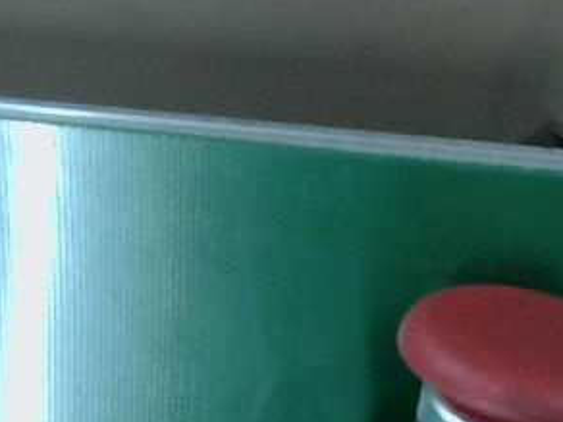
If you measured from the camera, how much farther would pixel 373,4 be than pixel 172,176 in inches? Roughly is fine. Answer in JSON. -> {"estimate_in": 2}
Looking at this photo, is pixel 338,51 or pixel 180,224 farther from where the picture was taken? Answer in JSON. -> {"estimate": "pixel 338,51"}
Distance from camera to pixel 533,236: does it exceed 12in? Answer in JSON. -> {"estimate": false}
